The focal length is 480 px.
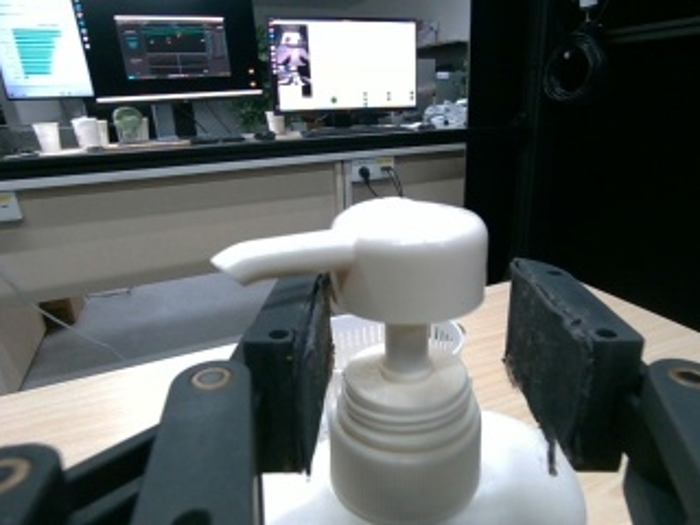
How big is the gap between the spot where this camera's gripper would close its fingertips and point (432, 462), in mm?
37

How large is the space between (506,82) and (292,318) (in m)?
1.487

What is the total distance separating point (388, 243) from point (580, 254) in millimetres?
1515

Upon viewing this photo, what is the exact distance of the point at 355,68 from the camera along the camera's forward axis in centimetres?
191.1

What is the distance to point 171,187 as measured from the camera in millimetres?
1579

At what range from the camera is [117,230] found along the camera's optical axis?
1562 mm

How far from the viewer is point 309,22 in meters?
1.829

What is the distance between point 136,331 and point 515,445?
2137mm

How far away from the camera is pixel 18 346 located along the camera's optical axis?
5.616 feet

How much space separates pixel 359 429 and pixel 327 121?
2.010 m

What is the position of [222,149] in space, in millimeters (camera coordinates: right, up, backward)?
(-291, 258, -1111)

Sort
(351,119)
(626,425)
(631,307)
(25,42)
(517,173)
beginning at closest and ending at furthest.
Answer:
(626,425), (631,307), (517,173), (351,119), (25,42)

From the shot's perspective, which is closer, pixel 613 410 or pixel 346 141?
pixel 613 410

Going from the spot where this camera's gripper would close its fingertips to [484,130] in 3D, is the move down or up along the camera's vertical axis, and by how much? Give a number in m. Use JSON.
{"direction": "up", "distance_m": 0.391}

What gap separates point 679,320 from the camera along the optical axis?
1.174m

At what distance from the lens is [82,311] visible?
2.220 metres

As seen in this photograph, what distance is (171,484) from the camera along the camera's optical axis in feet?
0.169

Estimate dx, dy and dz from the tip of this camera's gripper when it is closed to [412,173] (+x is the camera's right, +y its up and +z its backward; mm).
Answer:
(226, 350, -1717)

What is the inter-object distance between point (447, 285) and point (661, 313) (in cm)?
141.1

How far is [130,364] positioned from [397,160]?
123.7 cm

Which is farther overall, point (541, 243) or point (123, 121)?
point (123, 121)

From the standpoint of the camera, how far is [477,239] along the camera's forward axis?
7.3cm

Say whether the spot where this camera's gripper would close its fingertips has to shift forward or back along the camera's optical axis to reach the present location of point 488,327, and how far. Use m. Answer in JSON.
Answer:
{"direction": "forward", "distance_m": 0.466}

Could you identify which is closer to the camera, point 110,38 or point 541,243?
point 541,243

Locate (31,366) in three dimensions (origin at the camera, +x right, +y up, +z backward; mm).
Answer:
(-1152, -378, -1797)

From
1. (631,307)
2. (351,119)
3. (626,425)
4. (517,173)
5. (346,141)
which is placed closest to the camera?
(626,425)

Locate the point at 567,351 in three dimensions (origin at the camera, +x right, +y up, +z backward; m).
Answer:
(0.036, -0.015, -0.076)
